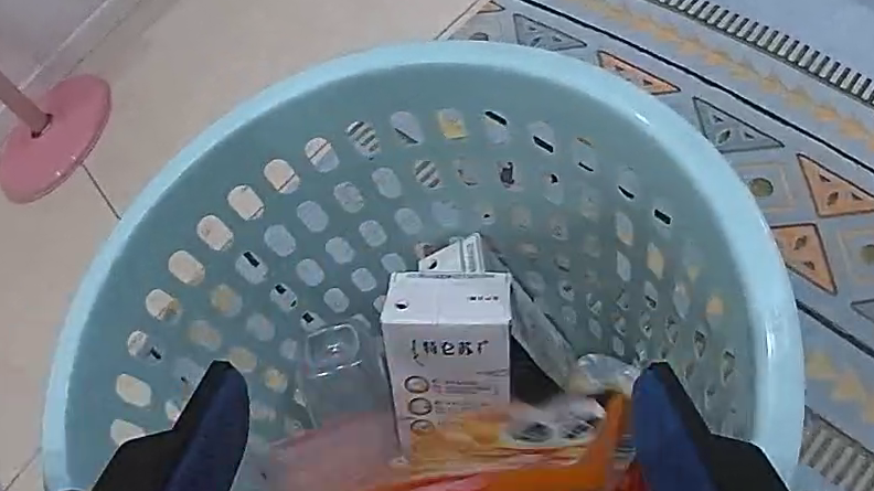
With respect to the light blue perforated basket seen at (138, 267), the white carton seen at (449, 366) is positioned to the right in the frame.
Along the image's vertical axis, the light blue perforated basket seen at (138, 267) is displaced from the white carton seen at (449, 366) in this direction: up.
